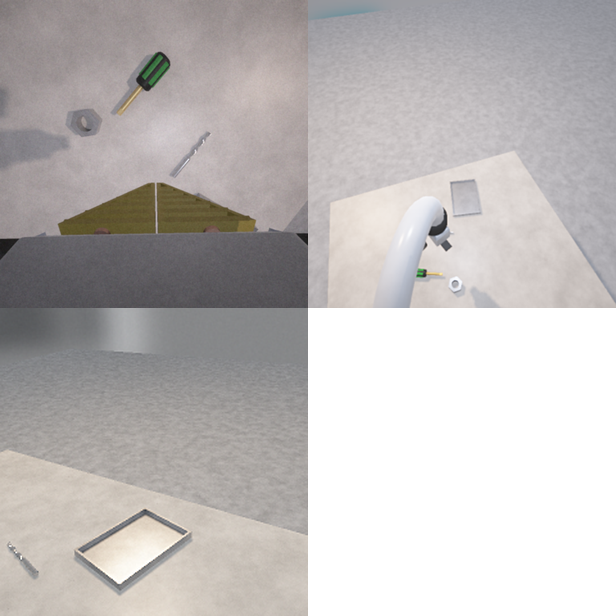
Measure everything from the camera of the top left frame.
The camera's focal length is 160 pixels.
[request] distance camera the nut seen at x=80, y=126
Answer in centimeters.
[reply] roughly 25.5 centimeters
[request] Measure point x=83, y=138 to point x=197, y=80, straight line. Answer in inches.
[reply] roughly 8.1 inches
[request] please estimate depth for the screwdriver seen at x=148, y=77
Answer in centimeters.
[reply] roughly 22.4 centimeters
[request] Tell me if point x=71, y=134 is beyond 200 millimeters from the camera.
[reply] yes
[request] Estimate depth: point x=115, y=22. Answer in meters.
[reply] roughly 0.222 meters
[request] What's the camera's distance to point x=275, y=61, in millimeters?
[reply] roughly 248 millimeters
